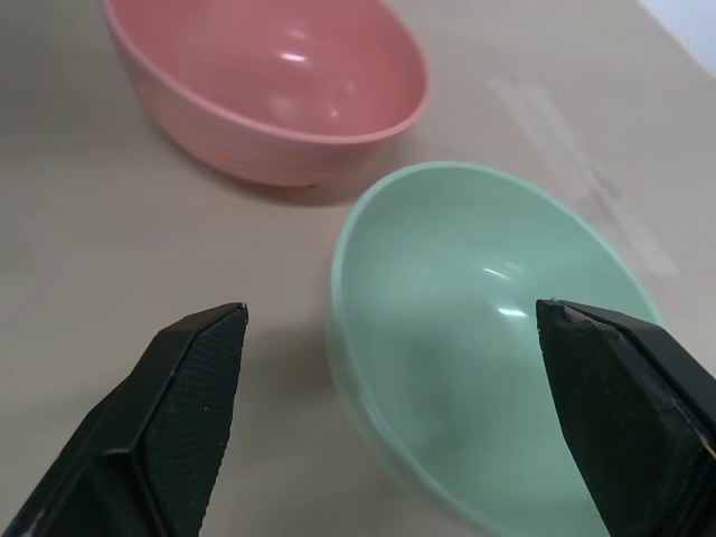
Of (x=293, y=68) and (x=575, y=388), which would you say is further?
(x=293, y=68)

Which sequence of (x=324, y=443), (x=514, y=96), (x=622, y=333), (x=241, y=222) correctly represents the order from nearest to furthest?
(x=622, y=333) → (x=324, y=443) → (x=241, y=222) → (x=514, y=96)

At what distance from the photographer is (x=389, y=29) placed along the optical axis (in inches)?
8.86

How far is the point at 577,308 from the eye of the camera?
8.8cm

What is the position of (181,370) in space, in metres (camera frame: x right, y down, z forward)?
(-0.026, 0.016, 0.068)

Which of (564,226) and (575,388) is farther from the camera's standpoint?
(564,226)

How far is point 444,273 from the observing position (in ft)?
0.674

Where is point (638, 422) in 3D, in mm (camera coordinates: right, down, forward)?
(44, 24, 66)

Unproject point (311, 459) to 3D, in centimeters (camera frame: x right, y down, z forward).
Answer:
(-1.2, 5.7, 13.1)

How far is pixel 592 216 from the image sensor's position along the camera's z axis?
30.4 cm

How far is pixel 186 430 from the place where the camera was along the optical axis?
6.8 cm

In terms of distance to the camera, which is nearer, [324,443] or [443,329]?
[324,443]

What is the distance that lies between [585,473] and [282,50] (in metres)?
0.237

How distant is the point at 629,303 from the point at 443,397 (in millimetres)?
96

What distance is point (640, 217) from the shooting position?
0.328 meters

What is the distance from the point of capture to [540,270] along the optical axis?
0.694ft

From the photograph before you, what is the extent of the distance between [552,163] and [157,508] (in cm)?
32.9

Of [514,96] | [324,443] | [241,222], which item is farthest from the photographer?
[514,96]

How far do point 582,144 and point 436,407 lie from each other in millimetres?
279

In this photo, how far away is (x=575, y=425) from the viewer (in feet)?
0.272

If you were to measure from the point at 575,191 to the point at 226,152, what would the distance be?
0.252m

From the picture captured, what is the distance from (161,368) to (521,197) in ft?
0.593

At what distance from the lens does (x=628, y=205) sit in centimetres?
33.0
